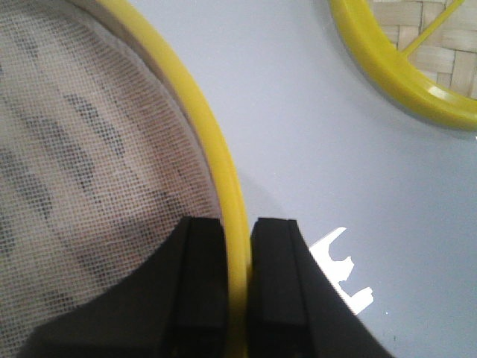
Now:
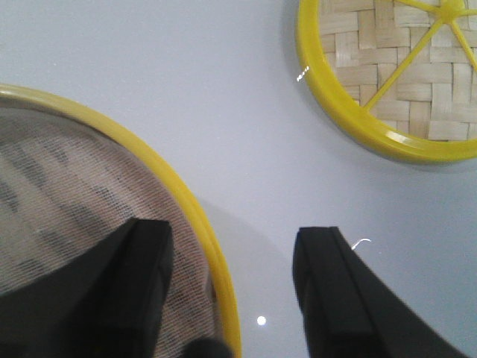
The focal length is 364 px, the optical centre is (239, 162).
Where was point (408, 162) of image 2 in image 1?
[442, 125]
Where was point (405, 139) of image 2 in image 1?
[446, 95]
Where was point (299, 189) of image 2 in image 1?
[315, 144]
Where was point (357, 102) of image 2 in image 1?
[394, 46]
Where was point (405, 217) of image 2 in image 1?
[433, 188]
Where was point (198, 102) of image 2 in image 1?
[202, 28]
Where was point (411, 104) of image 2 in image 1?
[456, 53]
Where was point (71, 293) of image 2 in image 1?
on the gripper
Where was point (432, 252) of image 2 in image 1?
[460, 230]
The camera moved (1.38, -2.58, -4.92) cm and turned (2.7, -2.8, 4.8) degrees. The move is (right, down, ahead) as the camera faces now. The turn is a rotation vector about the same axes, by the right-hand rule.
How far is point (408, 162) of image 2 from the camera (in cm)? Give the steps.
In image 1: (442, 125)
Lens distortion: small
With the camera's turn undone = (442, 125) rotated by (-2.7, 2.8, -4.8) degrees = (462, 123)
Parallax in x = 462 − 408 = 54 px
Pixels from centre = 462 − 239 = 223 px
Depth = (focal length × move right − pixels from centre × move ahead) ÷ parallax = (364 × 1.38 − 223 × (-4.92)) ÷ 54 = (502.32 − (-1097.16)) ÷ 54 = 1599.48 ÷ 54 = 29.6 cm
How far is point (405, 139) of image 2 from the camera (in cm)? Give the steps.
In image 1: (446, 95)
Lens distortion: small
With the camera's turn undone = (446, 95) rotated by (-2.7, 2.8, -4.8) degrees = (462, 93)
Parallax in x = 462 − 405 = 57 px
Pixels from centre = 462 − 239 = 223 px
Depth = (focal length × move right − pixels from centre × move ahead) ÷ parallax = (364 × 1.38 − 223 × (-4.92)) ÷ 57 = (502.32 − (-1097.16)) ÷ 57 = 1599.48 ÷ 57 = 28.1 cm
